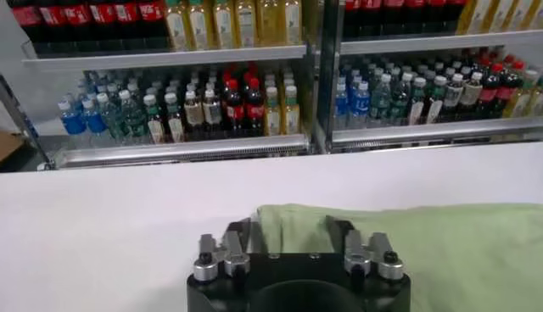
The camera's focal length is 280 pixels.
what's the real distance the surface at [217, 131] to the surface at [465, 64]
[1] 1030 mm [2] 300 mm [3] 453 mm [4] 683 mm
[1] 1030 mm

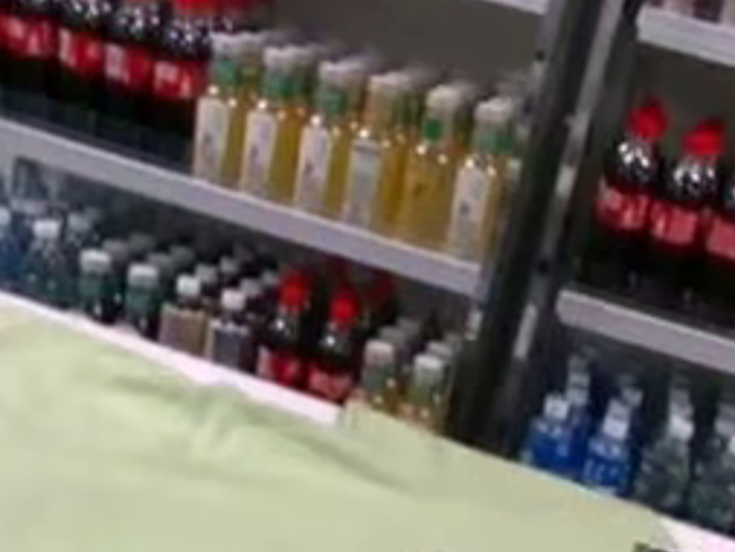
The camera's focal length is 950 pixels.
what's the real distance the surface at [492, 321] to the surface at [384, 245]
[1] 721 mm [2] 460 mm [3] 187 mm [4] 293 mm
[3] 187 mm

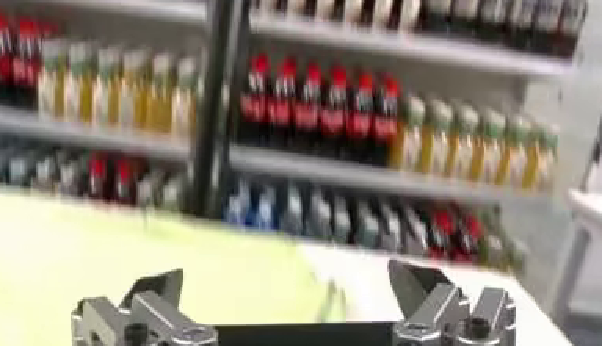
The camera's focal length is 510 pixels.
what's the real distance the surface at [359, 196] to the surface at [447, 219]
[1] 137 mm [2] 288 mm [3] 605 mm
[2] 288 mm

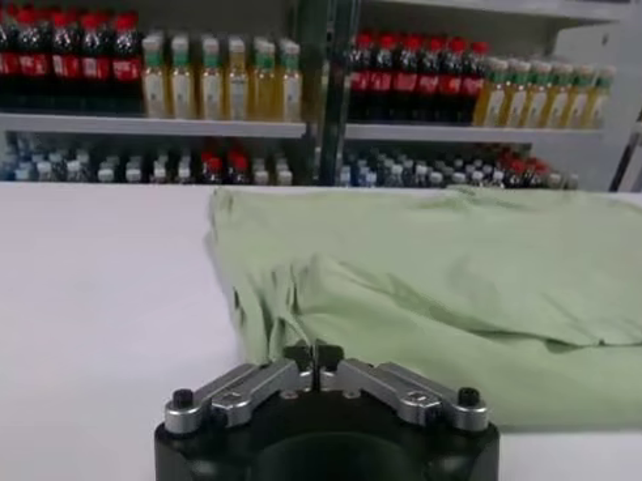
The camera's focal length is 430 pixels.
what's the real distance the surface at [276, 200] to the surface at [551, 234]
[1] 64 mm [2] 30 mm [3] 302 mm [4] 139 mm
[3] 302 mm

